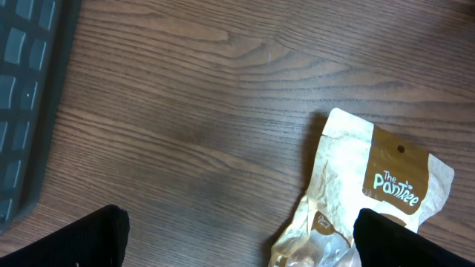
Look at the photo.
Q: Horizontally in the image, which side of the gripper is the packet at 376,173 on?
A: right
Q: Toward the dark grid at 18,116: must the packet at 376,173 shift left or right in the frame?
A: left
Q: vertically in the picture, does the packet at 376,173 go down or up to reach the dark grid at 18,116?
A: up
